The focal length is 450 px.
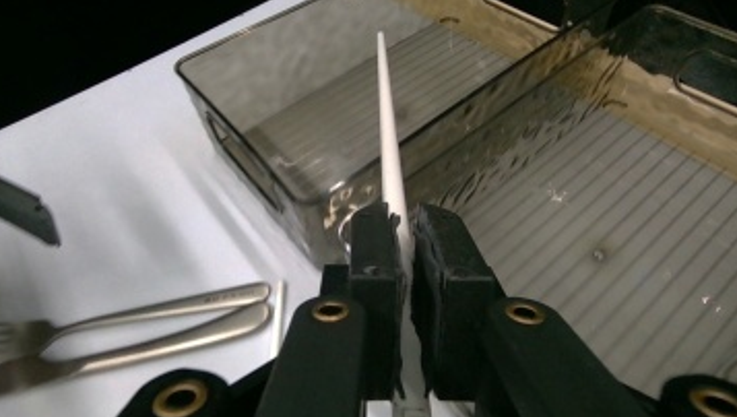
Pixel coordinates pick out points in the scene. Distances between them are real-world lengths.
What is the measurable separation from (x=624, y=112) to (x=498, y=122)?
148 millimetres

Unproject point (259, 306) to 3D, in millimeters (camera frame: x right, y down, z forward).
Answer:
(-64, 57, 261)

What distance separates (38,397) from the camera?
0.801ft

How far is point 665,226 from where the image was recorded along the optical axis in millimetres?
276

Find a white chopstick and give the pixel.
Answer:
[391, 124]

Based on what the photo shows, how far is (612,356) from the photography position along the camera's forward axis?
0.233m

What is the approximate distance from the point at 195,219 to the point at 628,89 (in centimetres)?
32.0

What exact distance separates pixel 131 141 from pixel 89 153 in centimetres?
3.3

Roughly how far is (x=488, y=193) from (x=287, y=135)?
0.157 m

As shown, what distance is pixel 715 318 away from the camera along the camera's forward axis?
0.241 meters

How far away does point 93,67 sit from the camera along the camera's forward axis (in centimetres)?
44.7

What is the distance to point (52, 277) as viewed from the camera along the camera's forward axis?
28.9 centimetres

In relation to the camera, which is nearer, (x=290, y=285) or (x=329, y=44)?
(x=290, y=285)

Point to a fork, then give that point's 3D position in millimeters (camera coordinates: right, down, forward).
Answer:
[75,323], at (-179, 70, 268)

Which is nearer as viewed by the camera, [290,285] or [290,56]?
[290,285]

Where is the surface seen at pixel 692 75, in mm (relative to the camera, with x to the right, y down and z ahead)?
(208, -86, 292)

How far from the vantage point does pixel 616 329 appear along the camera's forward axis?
241 millimetres

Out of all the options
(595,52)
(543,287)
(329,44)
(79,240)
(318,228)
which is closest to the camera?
(318,228)

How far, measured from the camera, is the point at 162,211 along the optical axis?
314 mm
